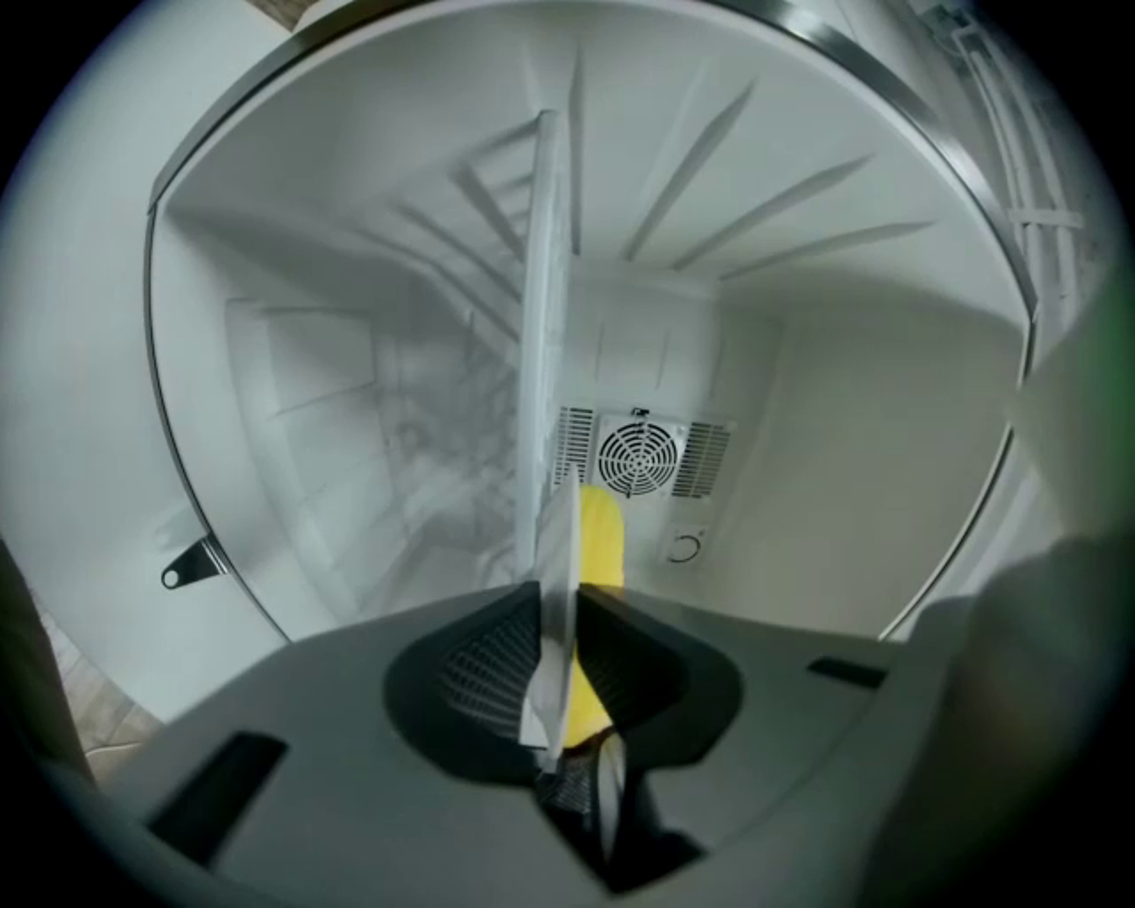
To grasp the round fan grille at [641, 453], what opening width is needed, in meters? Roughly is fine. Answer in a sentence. The round fan grille at [641, 453] has a width of 0.08 meters.
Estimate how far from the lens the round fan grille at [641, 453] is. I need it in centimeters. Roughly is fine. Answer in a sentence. The depth of the round fan grille at [641, 453] is 25 centimeters.
